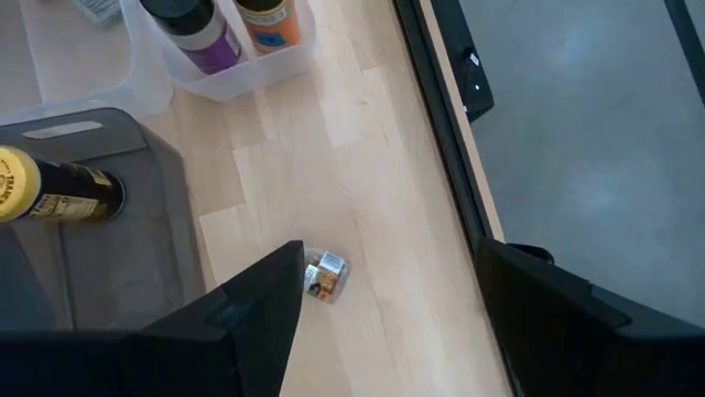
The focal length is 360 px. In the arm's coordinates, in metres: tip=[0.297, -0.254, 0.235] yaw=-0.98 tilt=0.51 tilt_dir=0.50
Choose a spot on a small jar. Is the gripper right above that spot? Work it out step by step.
Small jar: at (325, 276)
Going straight down, the gripper lands at: (349, 255)
Gap right in the picture: about -0.022 m
Gap up in the picture: about -0.017 m
Picture right, in the arm's axes = (cos(yaw), sin(yaw)) = (cos(-0.98), sin(-0.98)) = (0.557, -0.830)
Picture up, in the arm's axes = (-sin(yaw), cos(yaw)) = (0.830, 0.557)
Move = gap right * picture right + gap up * picture up = -0.022 * (0.557, -0.830) + (-0.017) * (0.830, 0.557) = (-0.026, 0.009) m
New position = tip + move = (0.297, -0.254) + (-0.026, 0.009) = (0.271, -0.245) m
Distance to move = sqrt((-0.026)^2 + 0.009^2) = 0.028 m
Lined up (within 0.02 m)? 0.028 >= 0.02, so no
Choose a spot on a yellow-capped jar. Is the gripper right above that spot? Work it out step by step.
Yellow-capped jar: at (55, 192)
Going straight down, the gripper lands at: (349, 255)
Gap right in the picture: about -0.216 m
Gap up in the picture: about 0.045 m
Picture right, in the arm's axes = (cos(yaw), sin(yaw)) = (cos(-0.98), sin(-0.98)) = (0.557, -0.830)
Picture up, in the arm's axes = (-sin(yaw), cos(yaw)) = (0.830, 0.557)
Move = gap right * picture right + gap up * picture up = -0.216 * (0.557, -0.830) + 0.045 * (0.830, 0.557) = (-0.083, 0.204) m
New position = tip + move = (0.297, -0.254) + (-0.083, 0.204) = (0.214, -0.050) m
Distance to move = sqrt((-0.083)^2 + 0.204^2) = 0.220 m
Lined up (within 0.02 m)? 0.220 >= 0.02, so no
